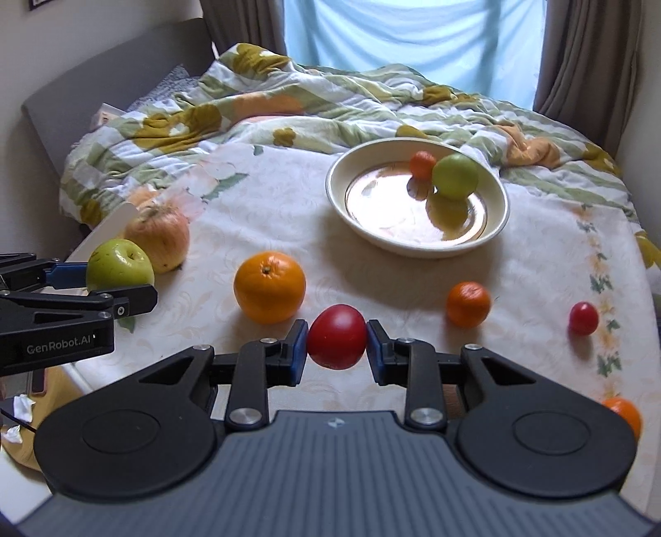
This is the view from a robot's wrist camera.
Which way across the photo must the orange at <269, 282> be dragged so that it reaches the green apple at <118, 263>? Answer right or left.
Left
left or right: which way does the grey headboard at <127, 71> go to reach the orange at <269, 282>?
Right
Is the orange at <269, 282> wider than 0.03 metres in width? (yes/no)
Yes
In comparison to the grey headboard at <127, 71>, how is the orange at <269, 282> placed relative to the camera: farther or closer?
Closer
When the grey headboard at <127, 71> is moved to the orange at <269, 282>, is the motion up or down in the image?
Down
Tell me: is the grey headboard at <127, 71> closer to or farther from the camera than the green apple?
Farther
To get to the grey headboard at <127, 71>, what vertical direction in the photo does the green apple need to move in?
Up
